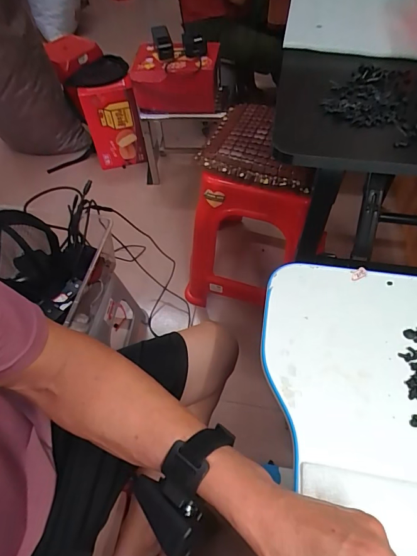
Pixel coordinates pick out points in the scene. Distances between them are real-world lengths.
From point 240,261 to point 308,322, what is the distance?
0.962 metres

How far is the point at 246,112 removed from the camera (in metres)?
0.977

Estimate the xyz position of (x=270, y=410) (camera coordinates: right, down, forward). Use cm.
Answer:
(16.8, 36.1, 100.0)

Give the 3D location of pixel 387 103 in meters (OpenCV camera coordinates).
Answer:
(0.241, -0.235, 0.496)

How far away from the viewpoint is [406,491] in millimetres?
322

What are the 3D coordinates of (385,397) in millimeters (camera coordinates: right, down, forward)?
(181, 122, 375)

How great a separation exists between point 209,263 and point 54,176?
1111 millimetres

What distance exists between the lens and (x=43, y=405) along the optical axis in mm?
355

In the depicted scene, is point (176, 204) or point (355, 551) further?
point (176, 204)

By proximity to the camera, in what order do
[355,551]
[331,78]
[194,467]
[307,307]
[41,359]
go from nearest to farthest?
[355,551] → [194,467] → [41,359] → [307,307] → [331,78]

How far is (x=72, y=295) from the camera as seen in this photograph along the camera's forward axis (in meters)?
0.762

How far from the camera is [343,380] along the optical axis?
38.7 centimetres

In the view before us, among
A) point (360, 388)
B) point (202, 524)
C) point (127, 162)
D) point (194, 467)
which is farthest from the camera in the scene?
point (127, 162)

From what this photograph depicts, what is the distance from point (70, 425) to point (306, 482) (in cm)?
22.4

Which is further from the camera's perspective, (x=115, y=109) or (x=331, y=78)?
(x=115, y=109)

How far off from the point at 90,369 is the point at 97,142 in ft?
4.907

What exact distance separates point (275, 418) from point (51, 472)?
687mm

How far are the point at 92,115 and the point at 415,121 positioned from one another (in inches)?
54.32

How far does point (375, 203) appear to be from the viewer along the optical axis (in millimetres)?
583

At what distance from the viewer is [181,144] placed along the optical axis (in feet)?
5.931

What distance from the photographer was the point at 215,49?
4.494 ft

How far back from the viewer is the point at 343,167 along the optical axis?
453 mm

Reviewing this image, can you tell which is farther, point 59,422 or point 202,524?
point 202,524
